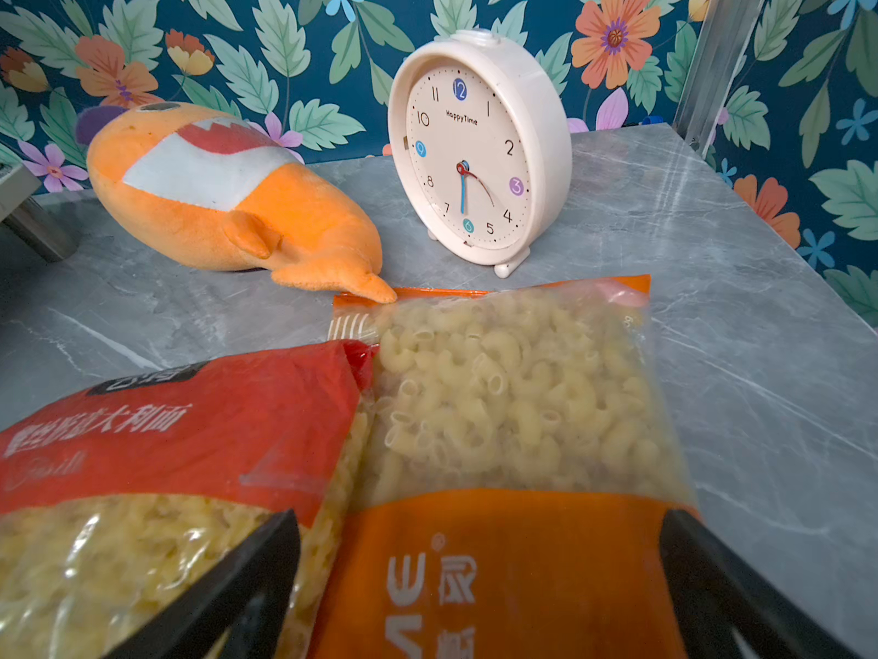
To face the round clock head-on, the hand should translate 4 millimeters to the right and 82 millimeters up.
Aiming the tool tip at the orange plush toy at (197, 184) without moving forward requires 164 millimeters to the left and 56 millimeters up.
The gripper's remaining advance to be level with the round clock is 171 millimeters.
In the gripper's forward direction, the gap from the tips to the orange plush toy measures 170 millimeters.
